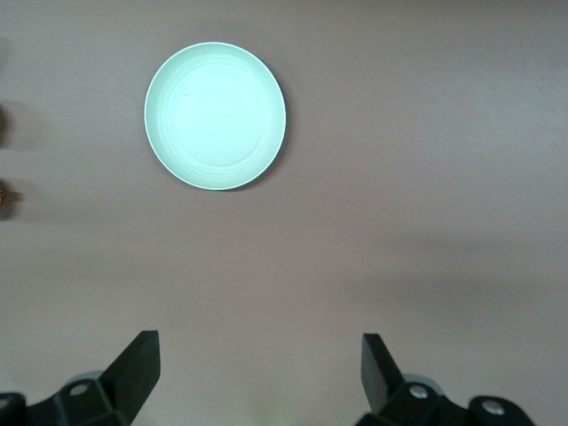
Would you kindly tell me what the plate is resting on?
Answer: The plate is on a plain, greyish flat surface.
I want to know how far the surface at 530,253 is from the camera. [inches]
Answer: 22.7 inches
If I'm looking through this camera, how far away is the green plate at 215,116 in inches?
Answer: 22.2 inches
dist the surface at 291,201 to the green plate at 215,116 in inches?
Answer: 7.4 inches
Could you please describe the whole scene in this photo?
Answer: A round, pale mint-green plate rests on a plain grey surface, seen from above. Two black gripper fingers reach in from the bottom edge, one on the left and one on the right. At the left edge there are some dark shadows and a small sliver of something orange.
